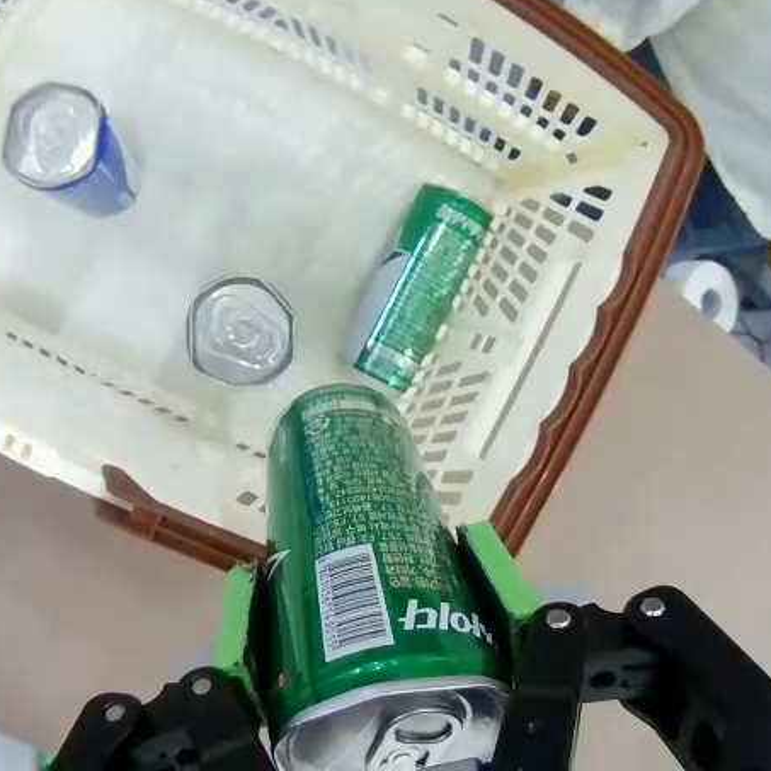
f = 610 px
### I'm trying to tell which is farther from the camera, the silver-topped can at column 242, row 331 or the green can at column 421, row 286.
It's the green can.

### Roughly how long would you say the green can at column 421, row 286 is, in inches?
5.2 inches end to end.

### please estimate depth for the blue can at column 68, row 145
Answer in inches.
Around 9.7 inches.

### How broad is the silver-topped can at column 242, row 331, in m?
Somewhere near 0.051 metres.

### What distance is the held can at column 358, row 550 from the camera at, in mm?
Roughly 120 millimetres from the viewpoint.

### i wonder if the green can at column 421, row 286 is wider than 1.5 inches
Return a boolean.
True

